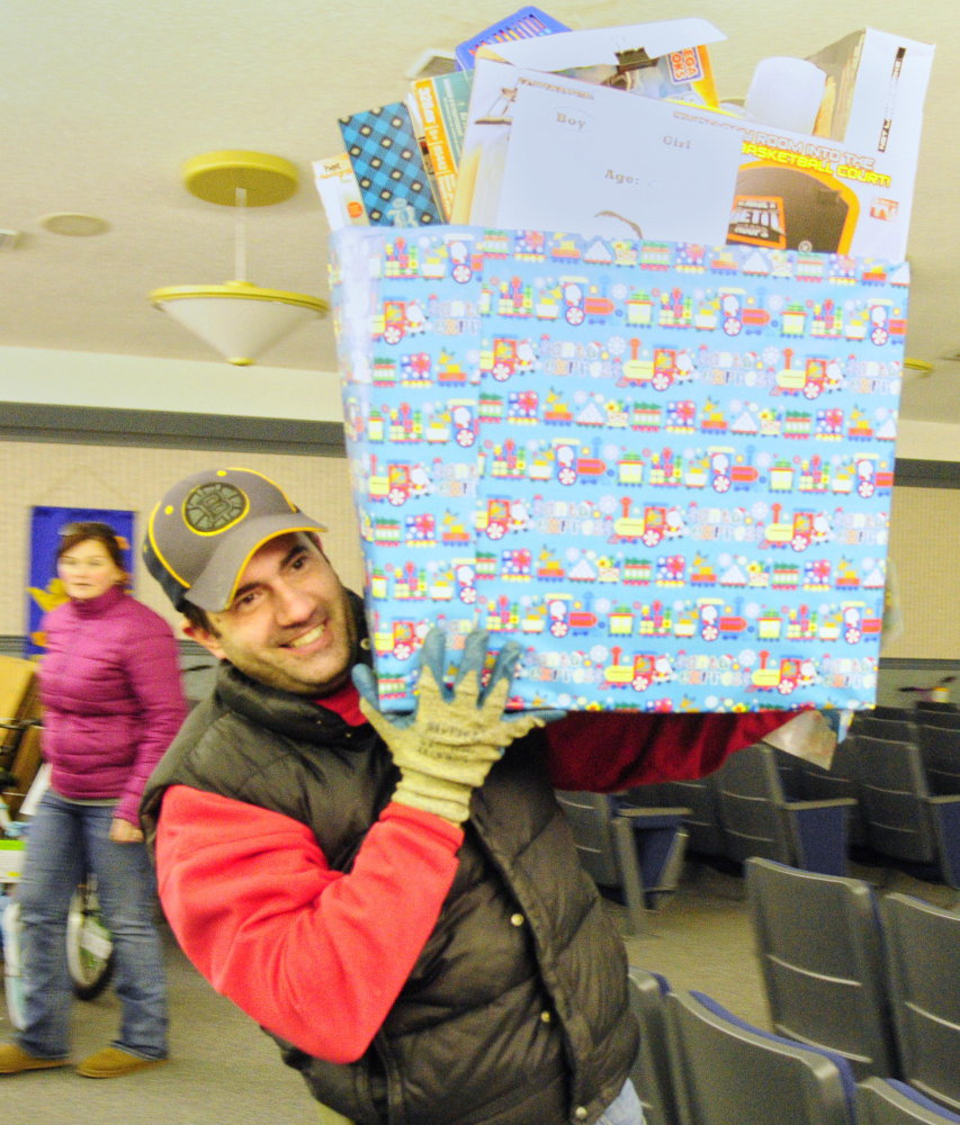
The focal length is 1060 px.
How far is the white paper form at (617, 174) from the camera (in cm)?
99.1
